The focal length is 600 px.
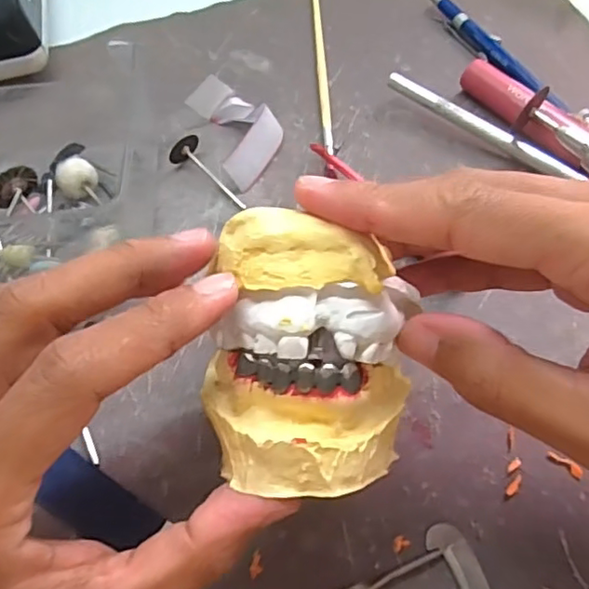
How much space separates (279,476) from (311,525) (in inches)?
2.79

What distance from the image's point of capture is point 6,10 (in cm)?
29.4

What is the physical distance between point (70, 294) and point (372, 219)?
7.8 centimetres

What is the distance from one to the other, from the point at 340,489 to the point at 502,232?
0.079m

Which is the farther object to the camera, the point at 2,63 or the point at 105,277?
the point at 2,63

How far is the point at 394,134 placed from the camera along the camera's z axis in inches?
11.98

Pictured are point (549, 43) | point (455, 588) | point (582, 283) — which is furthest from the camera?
point (549, 43)

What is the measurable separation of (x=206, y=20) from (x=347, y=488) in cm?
29.9

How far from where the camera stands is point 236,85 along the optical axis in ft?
1.072

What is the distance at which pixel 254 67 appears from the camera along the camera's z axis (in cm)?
33.4

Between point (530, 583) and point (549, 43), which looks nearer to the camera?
point (530, 583)

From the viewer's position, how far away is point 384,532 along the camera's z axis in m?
0.215

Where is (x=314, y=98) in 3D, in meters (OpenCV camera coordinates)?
(0.011, -0.106, 0.318)

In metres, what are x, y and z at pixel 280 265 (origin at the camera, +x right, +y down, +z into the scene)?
(-0.004, -0.008, 0.158)

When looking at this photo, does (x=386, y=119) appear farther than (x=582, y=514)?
Yes

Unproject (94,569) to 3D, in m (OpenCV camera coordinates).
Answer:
(-0.052, 0.071, 0.159)

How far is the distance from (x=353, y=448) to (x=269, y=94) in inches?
8.71

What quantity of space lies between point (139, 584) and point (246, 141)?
0.195m

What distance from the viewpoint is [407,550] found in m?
0.210

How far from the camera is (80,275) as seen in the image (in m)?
0.152

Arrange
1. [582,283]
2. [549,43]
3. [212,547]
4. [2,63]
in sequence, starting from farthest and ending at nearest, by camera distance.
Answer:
[549,43] > [2,63] > [212,547] > [582,283]

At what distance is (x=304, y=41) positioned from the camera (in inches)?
13.31

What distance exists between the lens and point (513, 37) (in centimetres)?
33.9
